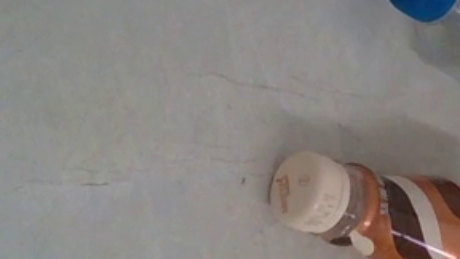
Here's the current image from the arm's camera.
1. Which is the shorter object by length in real life, the brown bottle at (449, 239) or the white cap at (310, 186)?
The white cap.
2. Which way does the white cap at (310, 186) have to go in the picture to reach the brown bottle at (449, 239)? Up or down?
Down.
3. To get to the brown bottle at (449, 239) in this view, which way must the white cap at (310, 186) slide, left or right?
Right.
